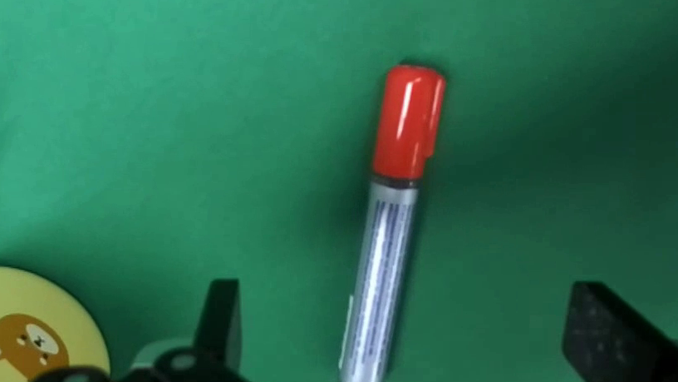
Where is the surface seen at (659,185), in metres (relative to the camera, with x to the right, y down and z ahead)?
(0.112, -0.002, 0.224)

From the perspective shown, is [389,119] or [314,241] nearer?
[389,119]

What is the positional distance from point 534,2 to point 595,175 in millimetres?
63

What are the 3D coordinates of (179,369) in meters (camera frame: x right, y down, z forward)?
(-0.029, 0.033, 0.109)

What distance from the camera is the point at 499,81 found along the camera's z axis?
0.21 metres

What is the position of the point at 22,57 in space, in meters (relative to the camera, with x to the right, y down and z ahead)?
(-0.113, -0.048, 0.214)

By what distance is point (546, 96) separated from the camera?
0.708 feet

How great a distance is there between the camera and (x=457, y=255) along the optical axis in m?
0.23

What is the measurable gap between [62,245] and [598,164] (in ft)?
0.67

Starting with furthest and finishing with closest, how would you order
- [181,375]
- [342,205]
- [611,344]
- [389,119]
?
[342,205], [389,119], [611,344], [181,375]

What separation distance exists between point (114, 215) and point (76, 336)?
4.8 centimetres

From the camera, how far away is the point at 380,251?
0.707 ft

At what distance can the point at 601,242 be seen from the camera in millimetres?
230

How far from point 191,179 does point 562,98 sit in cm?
13.4

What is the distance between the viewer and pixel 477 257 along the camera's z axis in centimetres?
23.3

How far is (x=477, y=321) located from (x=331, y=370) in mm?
62

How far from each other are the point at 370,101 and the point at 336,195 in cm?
3.6

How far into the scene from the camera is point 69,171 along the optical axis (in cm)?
22.6

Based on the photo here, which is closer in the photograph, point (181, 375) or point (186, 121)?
point (181, 375)

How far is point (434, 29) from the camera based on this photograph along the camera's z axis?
0.689ft

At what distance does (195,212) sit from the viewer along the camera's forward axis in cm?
23.0

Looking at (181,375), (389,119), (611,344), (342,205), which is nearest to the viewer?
(181,375)

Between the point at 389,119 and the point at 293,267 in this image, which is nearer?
the point at 389,119
